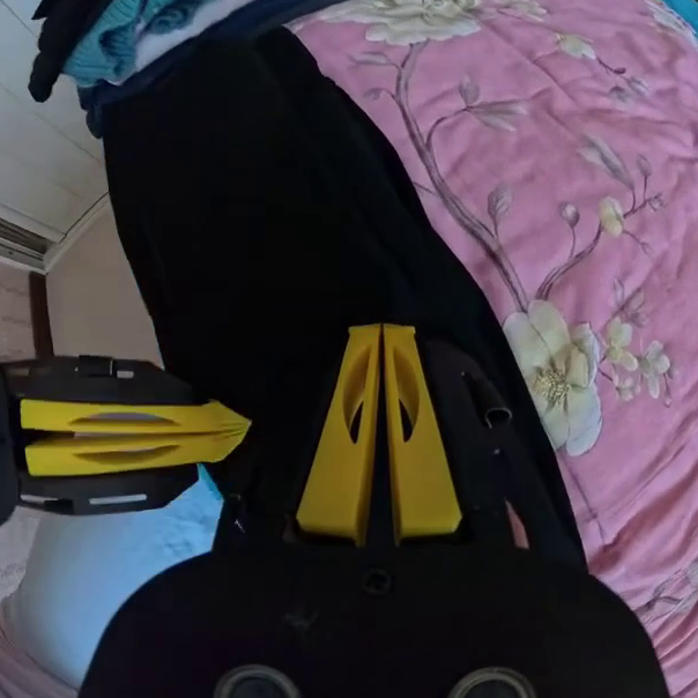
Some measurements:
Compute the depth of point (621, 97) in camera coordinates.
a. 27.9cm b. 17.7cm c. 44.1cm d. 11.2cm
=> b.
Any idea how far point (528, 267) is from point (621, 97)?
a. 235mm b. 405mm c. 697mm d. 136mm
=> a.
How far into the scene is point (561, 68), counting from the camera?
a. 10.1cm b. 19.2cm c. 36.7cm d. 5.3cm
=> b.
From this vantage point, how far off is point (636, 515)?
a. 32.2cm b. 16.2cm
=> b.
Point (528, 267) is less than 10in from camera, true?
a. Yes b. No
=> a.
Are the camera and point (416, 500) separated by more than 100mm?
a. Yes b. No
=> b.
